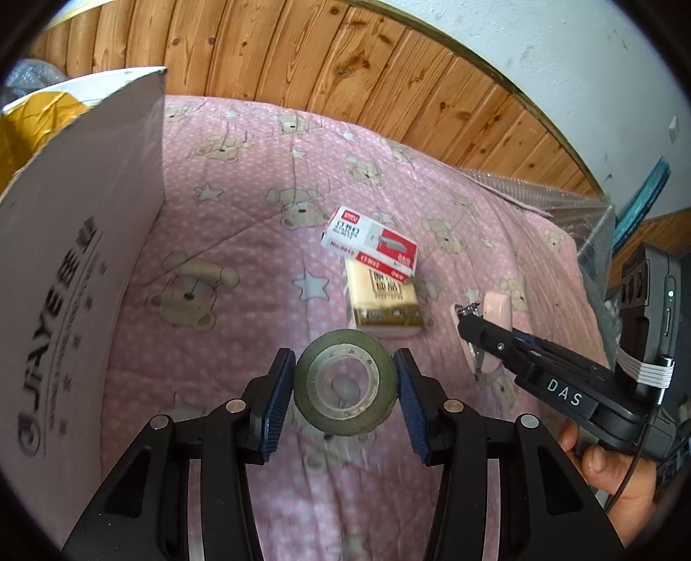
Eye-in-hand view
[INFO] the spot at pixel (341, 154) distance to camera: 32cm
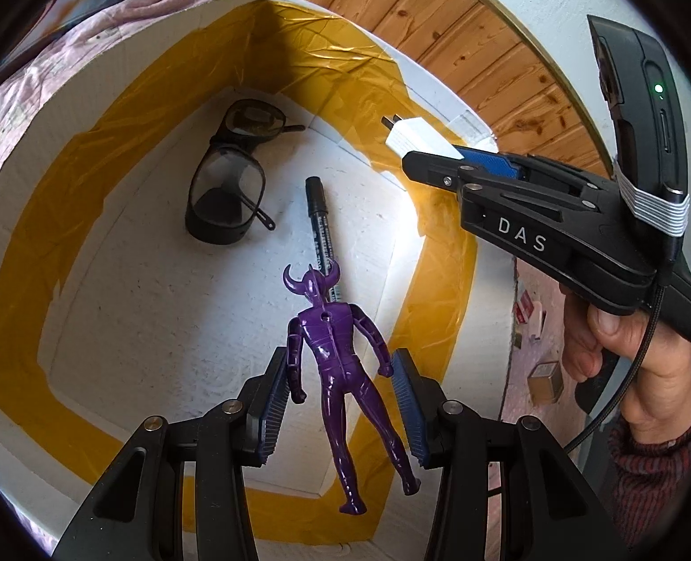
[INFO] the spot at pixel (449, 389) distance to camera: 12cm
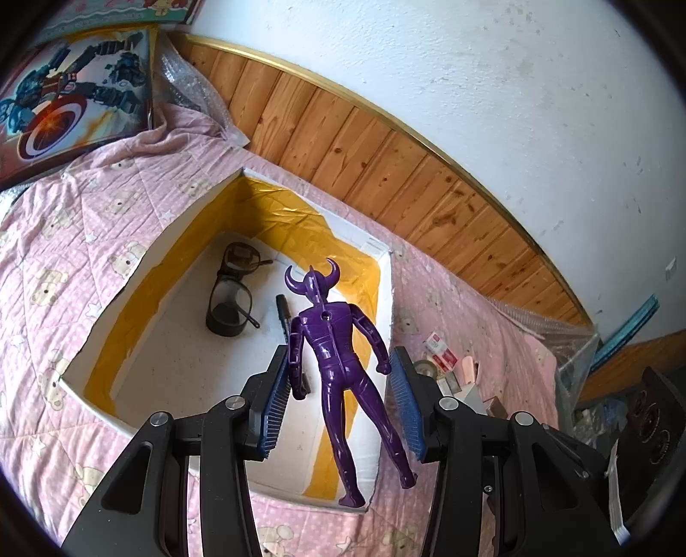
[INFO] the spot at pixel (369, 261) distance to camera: 36cm
